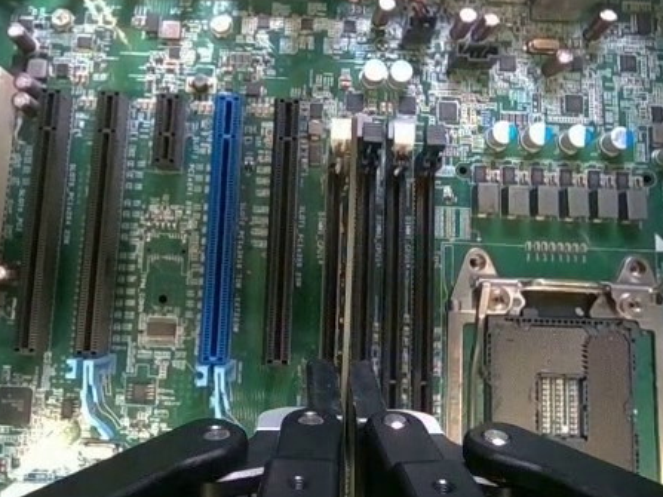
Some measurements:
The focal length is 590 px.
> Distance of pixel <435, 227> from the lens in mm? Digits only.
202
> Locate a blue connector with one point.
<220, 227>
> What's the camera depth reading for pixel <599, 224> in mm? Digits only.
208
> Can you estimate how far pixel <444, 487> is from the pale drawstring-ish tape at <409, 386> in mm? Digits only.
Not in frame
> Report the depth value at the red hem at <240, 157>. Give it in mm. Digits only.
Not found
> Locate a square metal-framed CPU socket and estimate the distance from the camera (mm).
<561, 374>, 200mm
